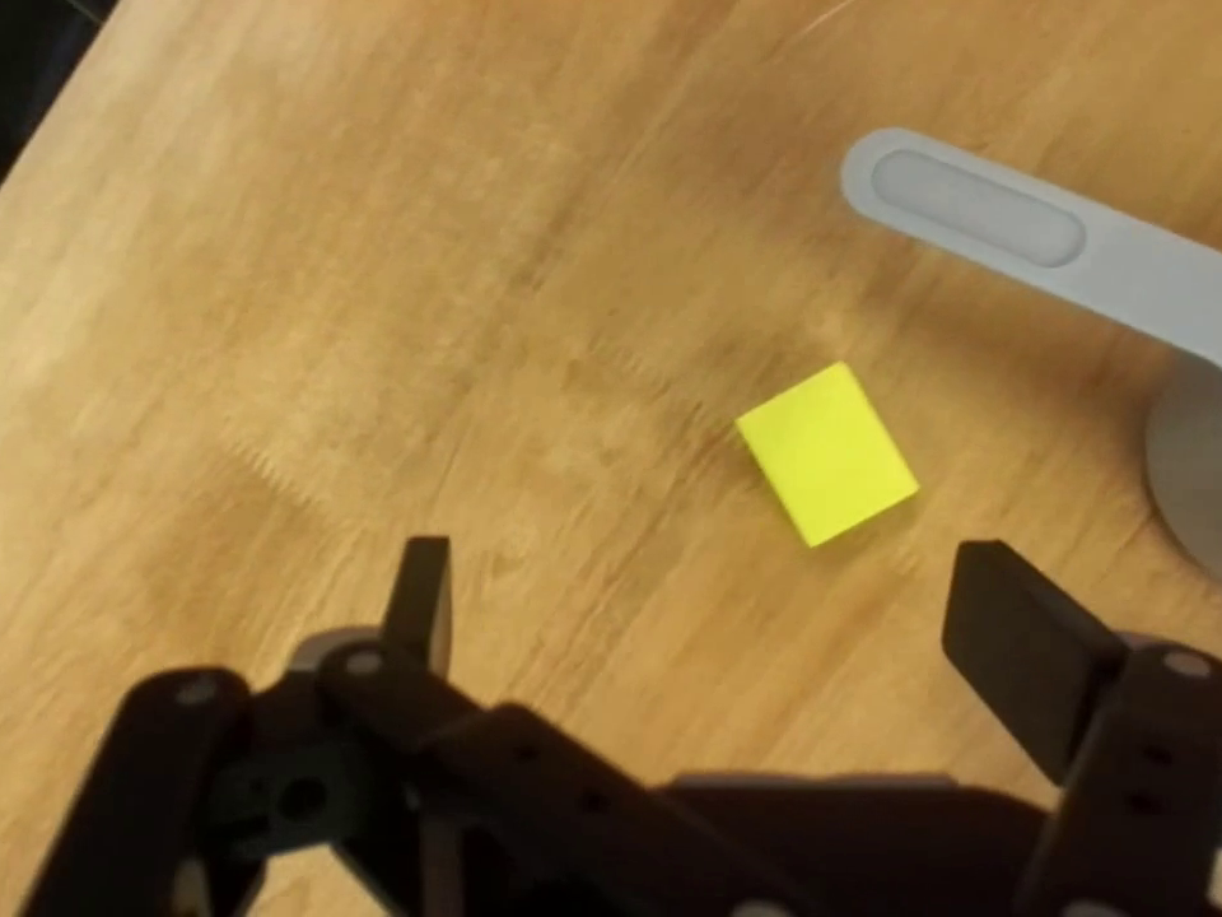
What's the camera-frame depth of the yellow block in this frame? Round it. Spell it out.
Eight inches

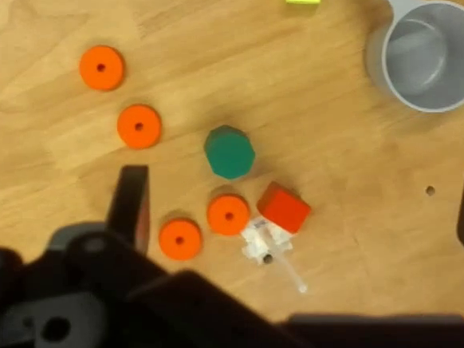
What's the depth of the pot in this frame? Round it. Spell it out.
Nineteen inches

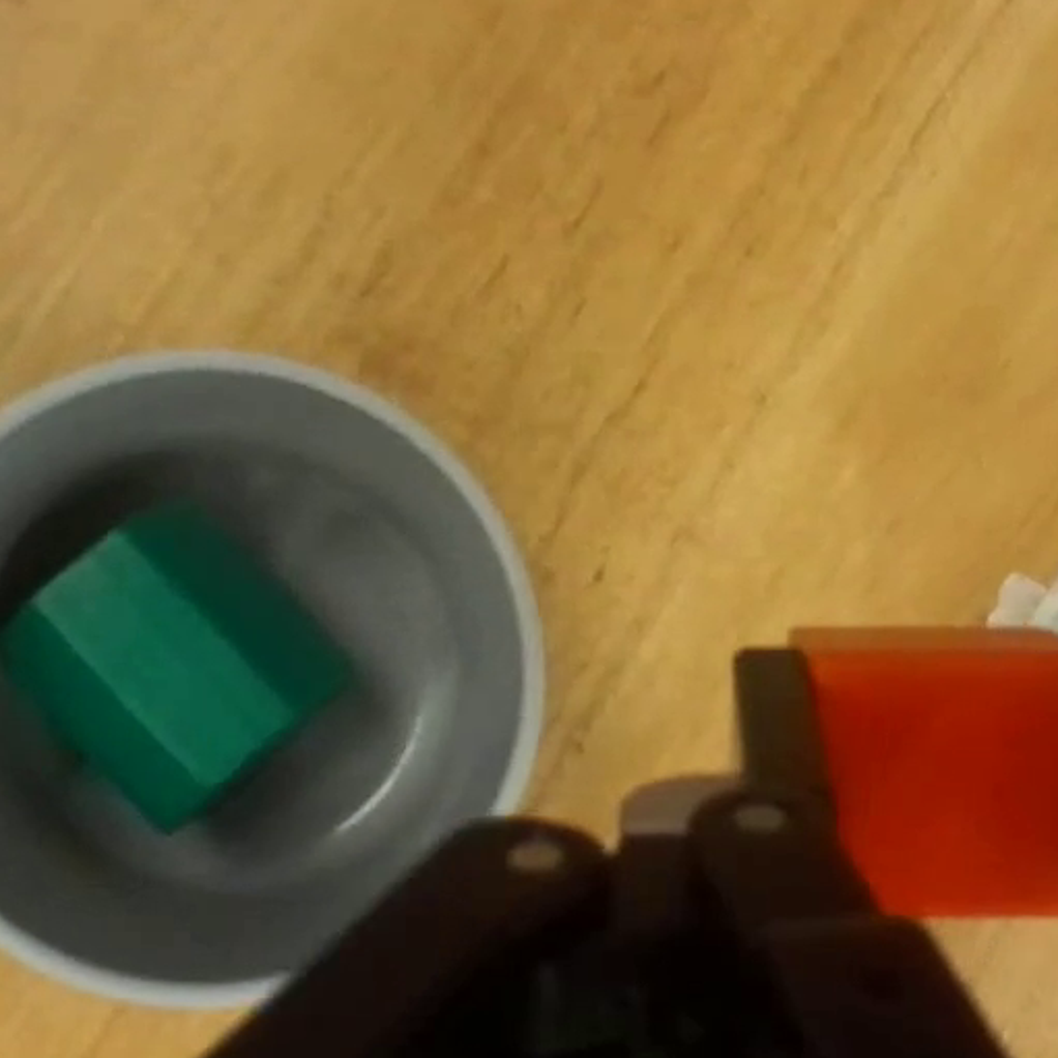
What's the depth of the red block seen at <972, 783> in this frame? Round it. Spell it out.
Six inches

